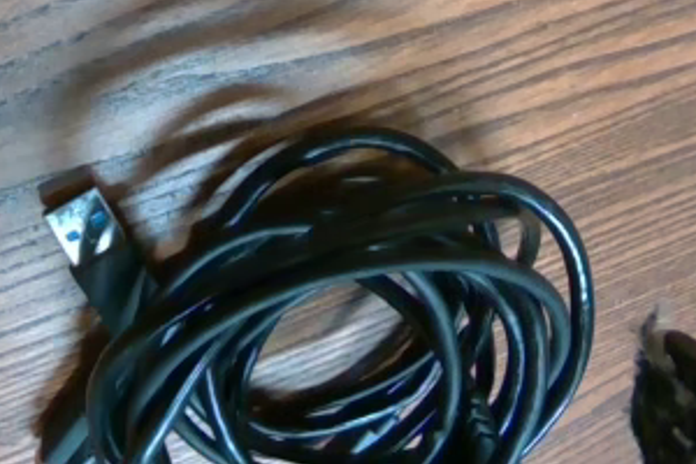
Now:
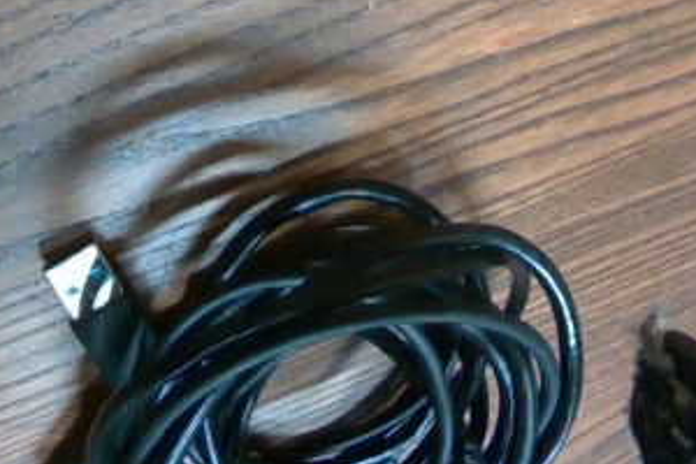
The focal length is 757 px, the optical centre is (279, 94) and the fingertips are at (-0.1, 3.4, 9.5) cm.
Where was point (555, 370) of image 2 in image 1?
[566, 323]
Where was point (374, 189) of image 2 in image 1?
[385, 137]
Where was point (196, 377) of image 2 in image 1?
[198, 323]
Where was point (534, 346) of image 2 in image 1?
[546, 297]
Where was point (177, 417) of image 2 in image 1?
[178, 365]
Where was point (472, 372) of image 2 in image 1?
[480, 326]
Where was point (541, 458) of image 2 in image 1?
[551, 410]
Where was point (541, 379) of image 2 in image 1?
[552, 332]
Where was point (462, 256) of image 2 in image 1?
[472, 204]
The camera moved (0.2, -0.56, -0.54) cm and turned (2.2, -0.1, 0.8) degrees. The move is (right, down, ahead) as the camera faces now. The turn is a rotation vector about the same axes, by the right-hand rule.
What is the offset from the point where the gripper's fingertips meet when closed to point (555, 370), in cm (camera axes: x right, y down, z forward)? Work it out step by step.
Match in image 1: (566, 323)
Lens distortion: small
Without the rotation = (566, 323) rotated by (-2.2, 0.1, -0.8) degrees = (575, 351)
Shift in x = 575 - 555 = 20 px
Pixels from centre = 575 - 279 = 296 px
Depth = (focal length · move right - pixels from centre · move ahead) / shift = (757 · 0.2 - 296 · (-0.54)) / 20 = (151.4 - (-159.84)) / 20 = 311.24 / 20 = 15.6 cm
Right of the camera = (x - centre x) · depth / focal length = (555 - 279) · 15.6 / 757 = 5.7 cm
Down from the camera = (y - centre y) · depth / focal length = (370 - 94) · 15.6 / 757 = 5.7 cm
From the fingertips = (right, down, depth) - fingertips = (5.7, 5.7, 15.6) - (-0.1, 3.4, 9.5) = (5.8, 2.3, 6.1) cm
Between the fingers? no
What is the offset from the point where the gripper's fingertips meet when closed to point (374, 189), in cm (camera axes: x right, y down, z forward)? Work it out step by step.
Match in image 1: (385, 137)
Lens distortion: small
Without the rotation = (385, 137) rotated by (-2.2, 0.1, -0.8) degrees = (387, 165)
Shift in y = 165 - 189 = -24 px
Pixels from centre = 165 - 94 = 71 px
Depth = (focal length · move down - pixels from centre · move ahead) / shift = (757 · (-0.56) - 71 · (-0.54)) / (-24) = (-423.92 - (-38.34)) / (-24) = -385.58 / (-24) = 16.1 cm
Right of the camera = (x - centre x) · depth / focal length = (374 - 279) · 16.1 / 757 = 2.0 cm
Down from the camera = (y - centre y) · depth / focal length = (189 - 94) · 16.1 / 757 = 2.0 cm
From the fingertips = (right, down, depth) - fingertips = (2.0, 2.0, 16.1) - (-0.1, 3.4, 9.5) = (2.1, -1.4, 6.6) cm
Between the fingers? no
